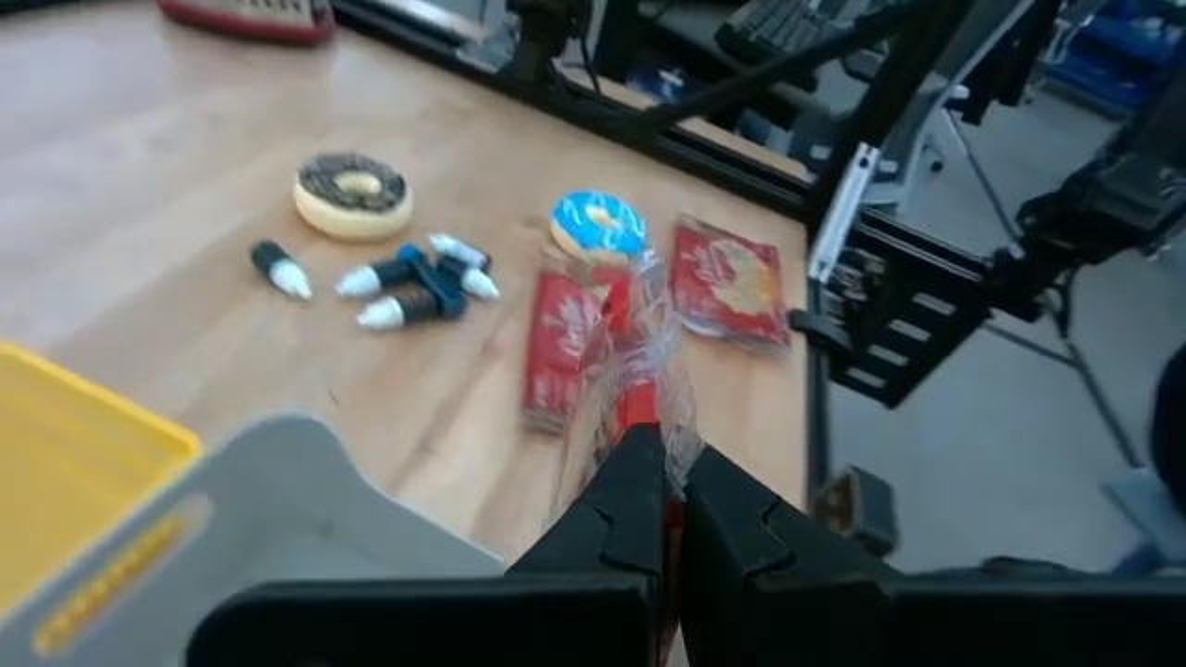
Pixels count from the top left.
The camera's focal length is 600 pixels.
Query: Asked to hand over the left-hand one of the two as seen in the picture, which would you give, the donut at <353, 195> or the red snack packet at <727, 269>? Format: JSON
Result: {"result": "the donut"}
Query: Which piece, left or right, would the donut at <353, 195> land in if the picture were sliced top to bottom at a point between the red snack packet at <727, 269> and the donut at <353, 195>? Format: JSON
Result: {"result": "left"}
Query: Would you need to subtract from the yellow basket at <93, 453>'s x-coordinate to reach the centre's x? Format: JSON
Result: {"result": "no"}
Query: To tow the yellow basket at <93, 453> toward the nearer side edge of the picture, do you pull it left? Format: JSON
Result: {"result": "yes"}
